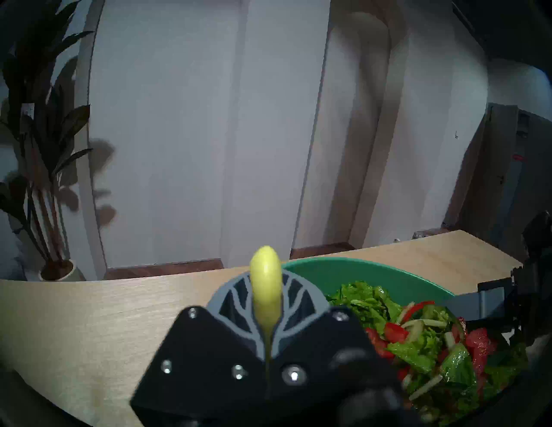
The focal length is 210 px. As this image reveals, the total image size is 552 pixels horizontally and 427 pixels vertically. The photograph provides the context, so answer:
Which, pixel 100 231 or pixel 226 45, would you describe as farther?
pixel 100 231

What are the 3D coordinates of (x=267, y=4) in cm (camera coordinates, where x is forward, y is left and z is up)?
(92.8, 2.0, 109.8)

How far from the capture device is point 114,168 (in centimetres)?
110.8

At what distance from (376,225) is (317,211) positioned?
61.3 cm

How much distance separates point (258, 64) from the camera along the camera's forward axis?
1.042 meters

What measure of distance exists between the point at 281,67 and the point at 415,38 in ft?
4.344

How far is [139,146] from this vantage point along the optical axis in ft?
3.679

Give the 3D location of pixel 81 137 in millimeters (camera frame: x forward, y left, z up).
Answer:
(921, 983, 385)

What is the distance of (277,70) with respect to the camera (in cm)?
109.1

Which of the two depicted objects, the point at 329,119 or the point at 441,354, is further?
the point at 329,119

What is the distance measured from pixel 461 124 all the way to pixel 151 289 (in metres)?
3.709

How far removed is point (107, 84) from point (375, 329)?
1.459 meters

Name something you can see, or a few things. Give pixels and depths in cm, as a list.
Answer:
- yellow-green utensil (265, 285): 9.7 cm

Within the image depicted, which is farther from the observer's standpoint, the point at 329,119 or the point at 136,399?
the point at 329,119

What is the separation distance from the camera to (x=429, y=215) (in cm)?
274.5

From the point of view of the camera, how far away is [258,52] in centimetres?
101.8

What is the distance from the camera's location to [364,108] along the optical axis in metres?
1.637

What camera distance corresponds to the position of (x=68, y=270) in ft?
2.956
